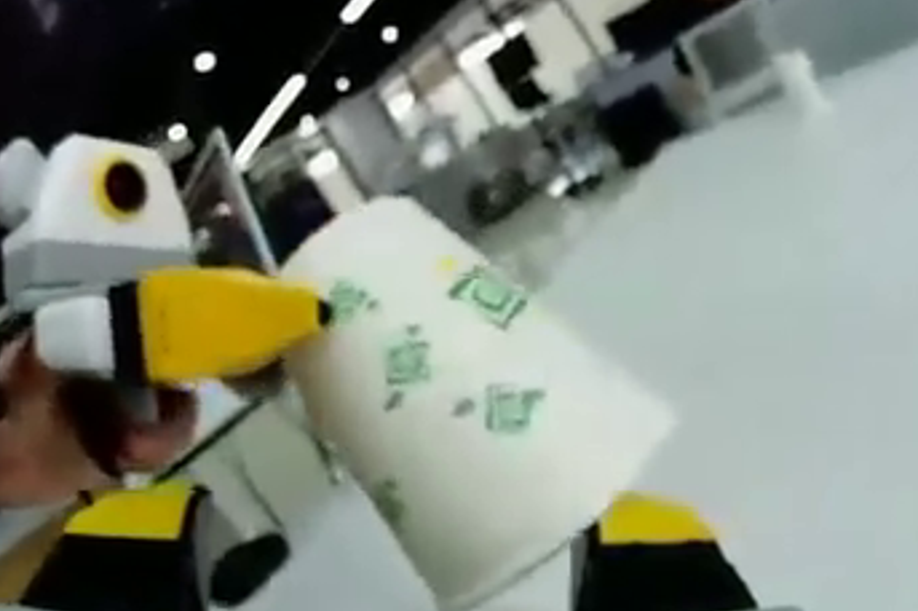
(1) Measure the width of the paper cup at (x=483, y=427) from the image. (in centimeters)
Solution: Approx. 5.6 cm
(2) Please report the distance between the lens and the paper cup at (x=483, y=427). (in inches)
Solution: Approx. 4.1 in
